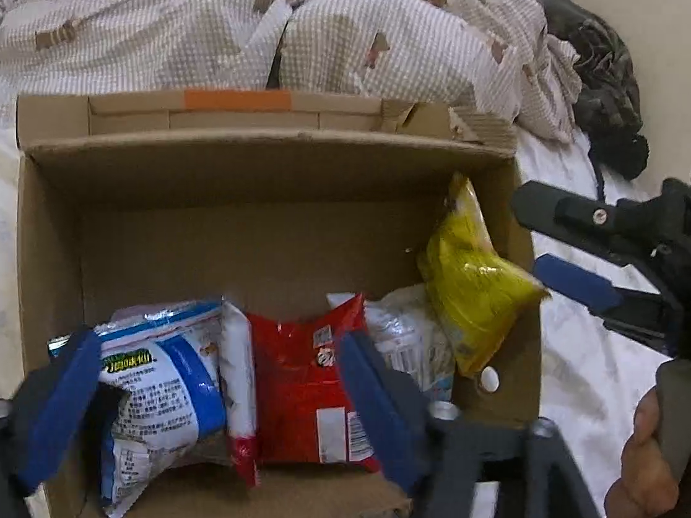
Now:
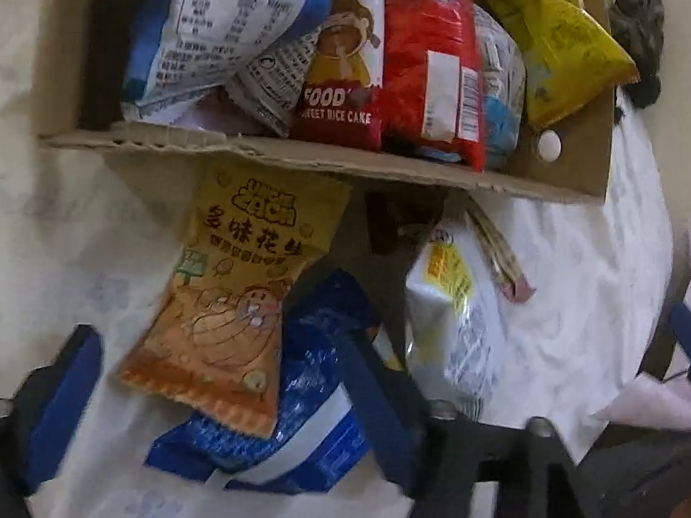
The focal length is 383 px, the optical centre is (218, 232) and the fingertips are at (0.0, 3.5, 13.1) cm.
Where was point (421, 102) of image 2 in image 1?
[315, 446]
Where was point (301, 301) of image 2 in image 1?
out of view
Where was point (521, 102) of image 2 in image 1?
[450, 362]
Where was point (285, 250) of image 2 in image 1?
out of view
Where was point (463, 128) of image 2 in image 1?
[353, 454]
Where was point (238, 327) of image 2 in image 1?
out of view
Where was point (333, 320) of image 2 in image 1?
out of view
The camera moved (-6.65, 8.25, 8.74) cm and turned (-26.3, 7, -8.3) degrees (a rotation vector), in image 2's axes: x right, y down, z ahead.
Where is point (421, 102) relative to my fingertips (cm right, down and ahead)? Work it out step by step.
In image 1: (315, 446)
Lens distortion: too large to triangulate
Depth by eye ≈ 13.6 cm
Right of the camera ≈ 8.4 cm
Down from the camera ≈ -5.4 cm
Offset = (right, down, depth) − fingertips = (8.4, -5.4, 13.6) − (0.0, 3.5, 13.1) = (8.4, -8.9, 0.5) cm
Between the fingers? no
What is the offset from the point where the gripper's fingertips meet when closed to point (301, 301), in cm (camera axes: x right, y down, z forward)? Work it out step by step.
In image 1: out of view, so can't triangulate
Depth by eye ≈ 14.1 cm
Right of the camera = (x − centre x) × depth ÷ focal length = (301 − 218) × 14.1 ÷ 383 = 3.1 cm
Down from the camera = (y − centre y) × depth ÷ focal length = (301 − 232) × 14.1 ÷ 383 = 2.5 cm
Offset = (right, down, depth) − fingertips = (3.1, 2.5, 14.1) − (0.0, 3.5, 13.1) = (3.1, -1.0, 1.0) cm
Between the fingers? maybe
